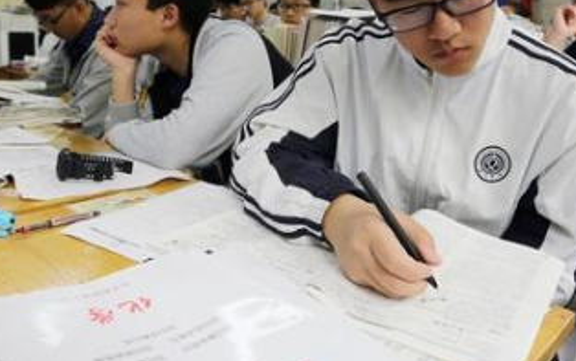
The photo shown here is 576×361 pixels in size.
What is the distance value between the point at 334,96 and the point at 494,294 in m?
0.49

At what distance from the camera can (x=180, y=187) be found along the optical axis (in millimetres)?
1008

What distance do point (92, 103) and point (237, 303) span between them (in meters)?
1.29

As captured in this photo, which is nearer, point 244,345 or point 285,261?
point 244,345

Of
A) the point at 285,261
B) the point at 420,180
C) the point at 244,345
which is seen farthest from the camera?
the point at 420,180

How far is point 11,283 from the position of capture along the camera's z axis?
2.08 feet

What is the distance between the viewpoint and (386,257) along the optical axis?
607 millimetres

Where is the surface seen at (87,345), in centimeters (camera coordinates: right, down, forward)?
(-17, 13, 45)

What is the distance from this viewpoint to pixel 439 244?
2.38 feet

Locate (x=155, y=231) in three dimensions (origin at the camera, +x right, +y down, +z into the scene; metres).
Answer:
(-0.19, 0.07, 0.78)

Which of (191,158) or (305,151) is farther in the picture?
(191,158)

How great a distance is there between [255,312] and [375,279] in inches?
6.4

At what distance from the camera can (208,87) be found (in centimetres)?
128

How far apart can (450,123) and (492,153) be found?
82 millimetres

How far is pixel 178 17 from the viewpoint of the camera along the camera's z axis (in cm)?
147

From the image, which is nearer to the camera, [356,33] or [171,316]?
[171,316]

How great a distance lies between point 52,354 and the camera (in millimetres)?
439

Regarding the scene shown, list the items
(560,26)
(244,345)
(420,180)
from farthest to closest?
(560,26), (420,180), (244,345)

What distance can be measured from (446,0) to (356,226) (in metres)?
0.35

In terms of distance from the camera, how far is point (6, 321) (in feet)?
1.58

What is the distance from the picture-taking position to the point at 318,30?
210 centimetres

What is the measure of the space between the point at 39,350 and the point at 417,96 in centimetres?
70

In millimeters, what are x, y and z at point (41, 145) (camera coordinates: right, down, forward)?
(-592, -86, 1246)
